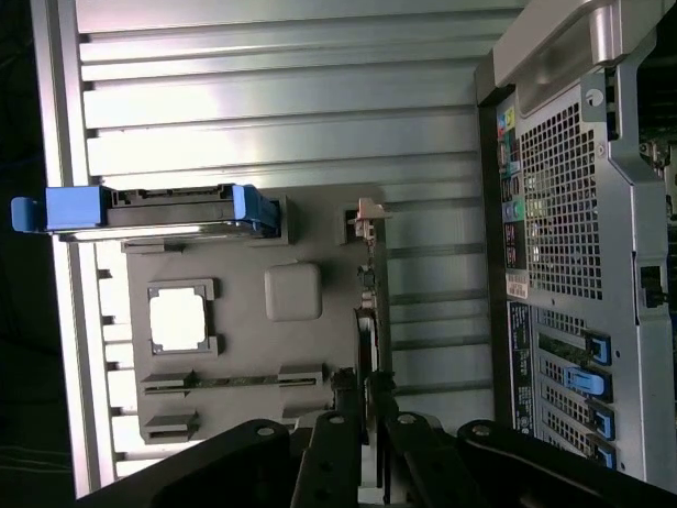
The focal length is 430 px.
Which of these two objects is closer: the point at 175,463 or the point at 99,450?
the point at 175,463

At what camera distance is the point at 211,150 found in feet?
1.203

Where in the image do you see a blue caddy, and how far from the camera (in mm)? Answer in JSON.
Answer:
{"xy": [154, 208], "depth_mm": 213}

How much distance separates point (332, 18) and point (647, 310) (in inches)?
12.42

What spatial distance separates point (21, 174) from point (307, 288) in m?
1.341

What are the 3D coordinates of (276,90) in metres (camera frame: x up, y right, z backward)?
(0.137, -0.052, -0.366)

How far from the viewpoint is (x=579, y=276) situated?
25.0 centimetres

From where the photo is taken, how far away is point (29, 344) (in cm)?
119.5

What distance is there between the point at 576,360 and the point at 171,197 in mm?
271

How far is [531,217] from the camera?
30.6 centimetres

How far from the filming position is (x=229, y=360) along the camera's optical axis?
36.2cm

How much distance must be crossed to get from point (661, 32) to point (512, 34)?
109 mm

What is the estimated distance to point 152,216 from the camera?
0.698 ft

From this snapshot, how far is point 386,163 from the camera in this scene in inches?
14.43

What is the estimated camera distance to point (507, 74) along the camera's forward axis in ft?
0.971

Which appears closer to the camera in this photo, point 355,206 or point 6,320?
point 355,206

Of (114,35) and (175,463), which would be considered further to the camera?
(114,35)

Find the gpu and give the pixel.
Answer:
(369, 308)

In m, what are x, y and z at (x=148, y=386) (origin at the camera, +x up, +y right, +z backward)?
(-0.105, -0.150, -0.338)
